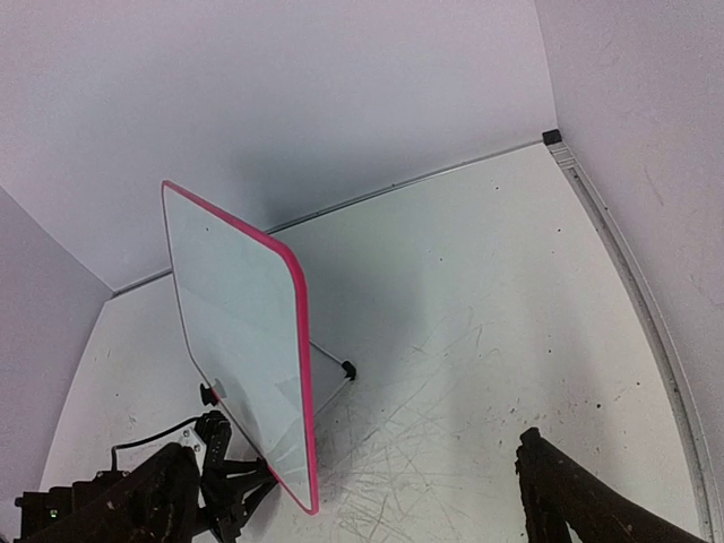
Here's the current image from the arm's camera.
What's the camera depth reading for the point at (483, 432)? 0.339 m
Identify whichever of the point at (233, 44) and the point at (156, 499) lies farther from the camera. the point at (233, 44)
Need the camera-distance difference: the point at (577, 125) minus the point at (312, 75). -0.083 m
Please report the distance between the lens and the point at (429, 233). 0.529 m
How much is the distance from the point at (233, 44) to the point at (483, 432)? 0.593 m
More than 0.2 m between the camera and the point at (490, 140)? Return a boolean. true
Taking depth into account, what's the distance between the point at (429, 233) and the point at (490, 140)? 0.215 m
